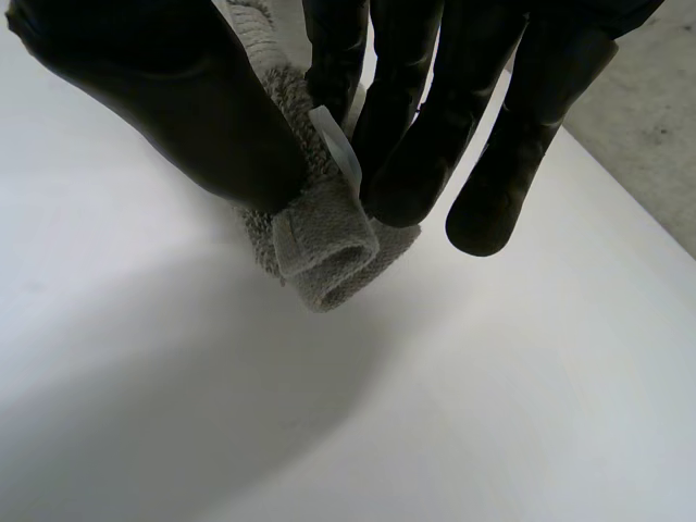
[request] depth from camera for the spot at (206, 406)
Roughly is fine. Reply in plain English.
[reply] Measured from the camera, the spot at (206, 406) is 0.15m away.
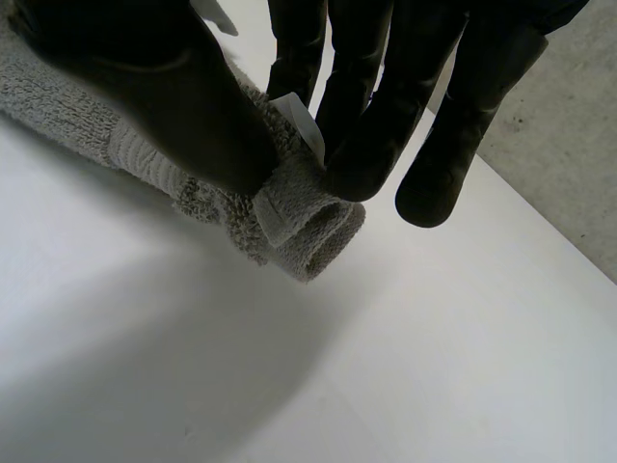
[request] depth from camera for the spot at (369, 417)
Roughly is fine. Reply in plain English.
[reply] Measured from the camera, the spot at (369, 417) is 0.18m away.
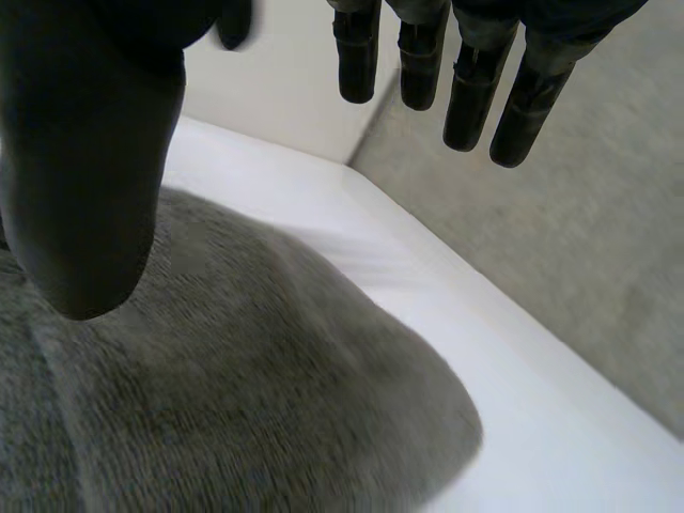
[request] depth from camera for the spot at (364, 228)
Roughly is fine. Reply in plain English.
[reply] Measured from the camera, the spot at (364, 228) is 0.61m away.
